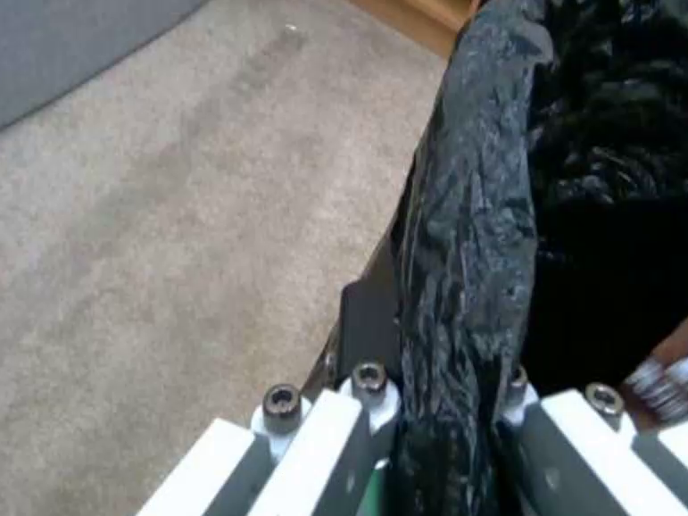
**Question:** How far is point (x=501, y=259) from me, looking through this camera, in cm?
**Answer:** ~9.8 cm

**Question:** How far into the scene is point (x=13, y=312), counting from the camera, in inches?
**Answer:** ~16.5 in

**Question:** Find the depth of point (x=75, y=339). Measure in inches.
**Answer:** ~16.5 in

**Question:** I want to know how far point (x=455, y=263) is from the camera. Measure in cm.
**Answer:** ~9.9 cm

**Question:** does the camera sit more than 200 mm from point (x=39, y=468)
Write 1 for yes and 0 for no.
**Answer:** 1

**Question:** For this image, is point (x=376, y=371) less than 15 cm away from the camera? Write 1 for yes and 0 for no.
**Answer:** 1

